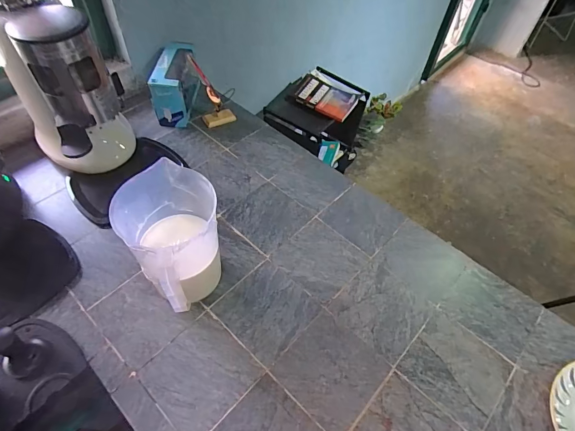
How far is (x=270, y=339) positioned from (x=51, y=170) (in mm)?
725

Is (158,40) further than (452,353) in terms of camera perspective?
Yes

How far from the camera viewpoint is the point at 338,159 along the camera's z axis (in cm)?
183.0

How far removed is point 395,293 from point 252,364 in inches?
11.68

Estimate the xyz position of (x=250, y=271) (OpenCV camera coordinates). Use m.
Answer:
(-0.071, 0.110, 0.690)

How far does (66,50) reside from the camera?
0.592 meters

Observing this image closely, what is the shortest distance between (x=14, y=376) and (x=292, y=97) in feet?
4.173

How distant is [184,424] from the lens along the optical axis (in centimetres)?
52.7

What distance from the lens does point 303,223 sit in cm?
77.2

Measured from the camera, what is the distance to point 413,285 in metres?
0.691

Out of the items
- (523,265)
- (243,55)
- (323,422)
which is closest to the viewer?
(323,422)

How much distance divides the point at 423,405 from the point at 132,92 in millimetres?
1049

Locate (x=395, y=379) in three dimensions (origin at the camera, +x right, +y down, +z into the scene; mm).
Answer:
(176, 269, 578)

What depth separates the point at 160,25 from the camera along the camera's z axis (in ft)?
3.373

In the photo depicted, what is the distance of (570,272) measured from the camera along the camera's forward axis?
2.002 metres

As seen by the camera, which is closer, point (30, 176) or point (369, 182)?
point (30, 176)

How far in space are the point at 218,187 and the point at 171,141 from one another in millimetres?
213

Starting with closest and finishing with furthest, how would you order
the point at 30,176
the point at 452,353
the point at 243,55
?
the point at 452,353
the point at 30,176
the point at 243,55

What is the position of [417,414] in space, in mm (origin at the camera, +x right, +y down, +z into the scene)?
(203, 312, 552)

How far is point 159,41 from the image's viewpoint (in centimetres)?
104.3

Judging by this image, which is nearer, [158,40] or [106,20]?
[106,20]

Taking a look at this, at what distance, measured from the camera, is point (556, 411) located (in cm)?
55.4

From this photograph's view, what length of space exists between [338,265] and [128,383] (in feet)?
1.373
